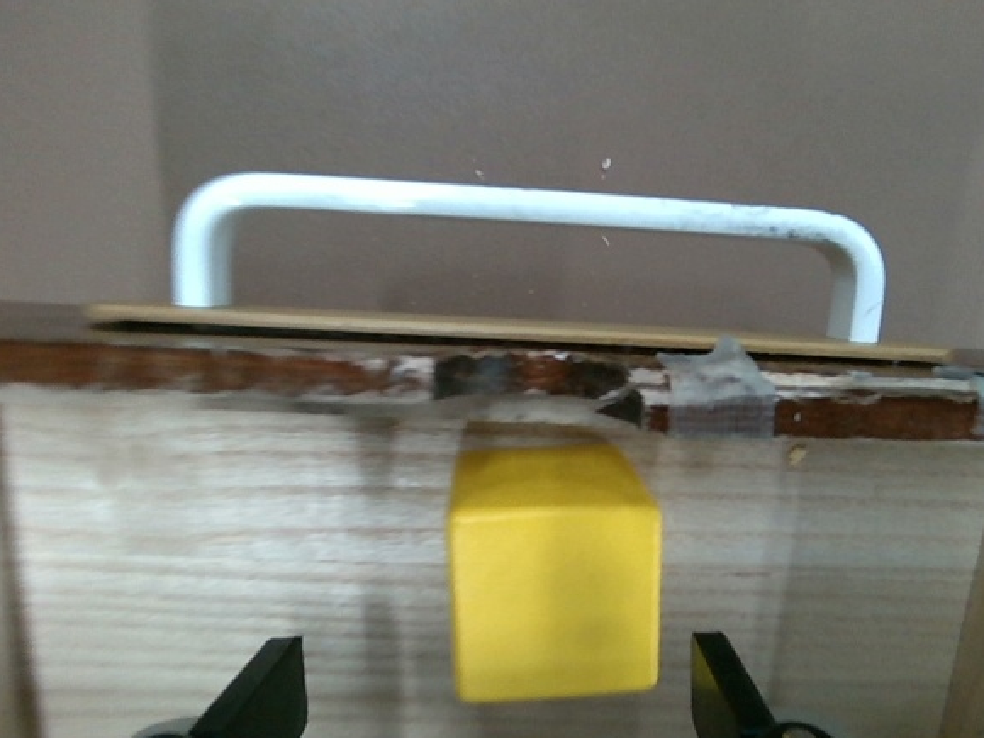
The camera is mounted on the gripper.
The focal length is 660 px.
Should you shift left or right to be lined up with the handle?
[a] left
[b] right
-> a
on the wrist cam picture how far up or down is the handle from where the fingers aim
[a] up 0.100m
[b] down 0.100m
-> a
In the left-right direction, how far is the yellow block from the fingers (m)?
-> right 0.014m
How much should the hand move up or down, in its own frame, to line up with the yellow block?
[a] up 0.035m
[b] down 0.035m
-> a
